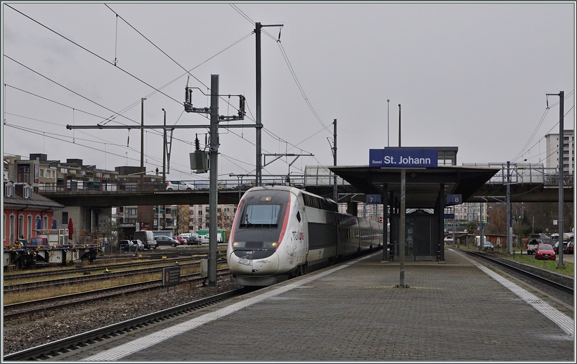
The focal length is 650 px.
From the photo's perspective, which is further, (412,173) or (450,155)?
(450,155)

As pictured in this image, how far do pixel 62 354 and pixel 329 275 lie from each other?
1408 centimetres

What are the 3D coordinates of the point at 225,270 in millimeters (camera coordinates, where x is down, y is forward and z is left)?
(4223, 30953, 2995)

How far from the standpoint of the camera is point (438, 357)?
8.30m

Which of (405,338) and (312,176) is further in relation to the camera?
(312,176)

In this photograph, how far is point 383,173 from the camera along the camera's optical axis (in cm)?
3052

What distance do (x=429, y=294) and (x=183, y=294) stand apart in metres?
7.20

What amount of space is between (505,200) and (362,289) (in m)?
47.0

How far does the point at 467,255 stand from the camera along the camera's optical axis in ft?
172

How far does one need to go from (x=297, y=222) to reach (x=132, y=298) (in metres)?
6.77

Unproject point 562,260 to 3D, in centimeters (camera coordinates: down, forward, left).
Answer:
(429, 3547, -1498)

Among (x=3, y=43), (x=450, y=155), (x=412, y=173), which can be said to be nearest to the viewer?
(x=3, y=43)

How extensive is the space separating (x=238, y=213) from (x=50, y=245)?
1680 cm

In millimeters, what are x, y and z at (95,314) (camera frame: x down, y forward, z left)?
(2951, 14422, 4283)

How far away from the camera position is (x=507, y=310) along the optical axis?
13359 mm

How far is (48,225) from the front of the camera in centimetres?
5012

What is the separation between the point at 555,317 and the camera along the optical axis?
492 inches

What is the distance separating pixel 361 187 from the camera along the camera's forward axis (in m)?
37.8

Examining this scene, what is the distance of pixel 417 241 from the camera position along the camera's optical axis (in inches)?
1315

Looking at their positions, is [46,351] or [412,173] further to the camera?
[412,173]

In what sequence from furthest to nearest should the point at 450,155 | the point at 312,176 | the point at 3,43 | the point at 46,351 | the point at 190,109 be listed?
1. the point at 312,176
2. the point at 450,155
3. the point at 190,109
4. the point at 3,43
5. the point at 46,351

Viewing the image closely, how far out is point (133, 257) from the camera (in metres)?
44.4

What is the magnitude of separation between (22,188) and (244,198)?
30.6m
